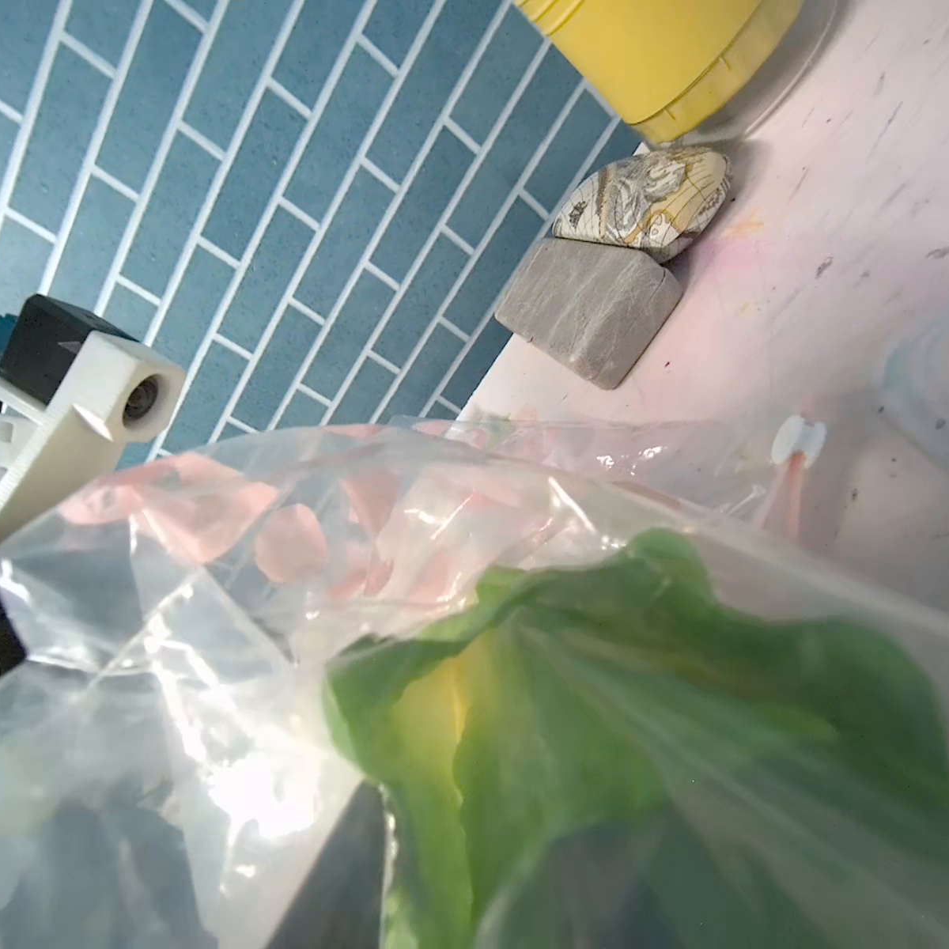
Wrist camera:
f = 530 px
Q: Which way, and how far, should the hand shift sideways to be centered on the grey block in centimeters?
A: Just about 7.2 centimeters right.
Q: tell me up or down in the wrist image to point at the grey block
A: Camera frame says up.
